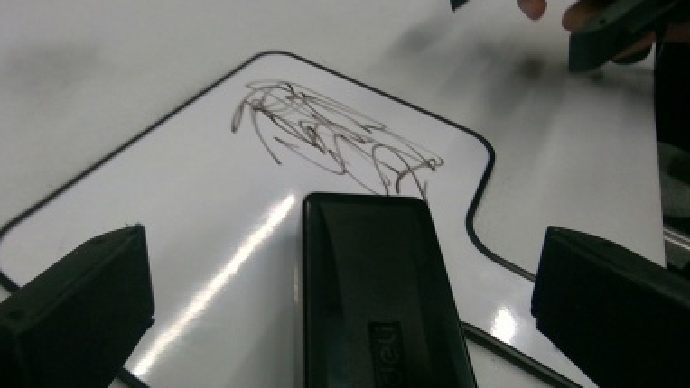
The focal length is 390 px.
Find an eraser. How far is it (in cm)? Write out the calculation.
Position in the image: (385, 302)
Edge pixels: (303, 312), (456, 310)
Size in pixels = √((456 - 303)² + (312 - 310)²) = 153 px
True size ≈ 4.8 cm
Depth = focal length · true size / size in pixels = 390 · 4.8 / 153 = 12.2 cm
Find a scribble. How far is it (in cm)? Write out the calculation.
Position in the image: (331, 132)
Edge pixels: (241, 101), (424, 186)
Size in pixels = √((424 - 241)² + (186 - 101)²) = 202 px
True size ≈ 11.3 cm
Depth = focal length · true size / size in pixels = 390 · 11.3 / 202 = 21.8 cm
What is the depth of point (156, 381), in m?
0.13
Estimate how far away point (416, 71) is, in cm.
27.6
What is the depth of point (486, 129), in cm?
24.2
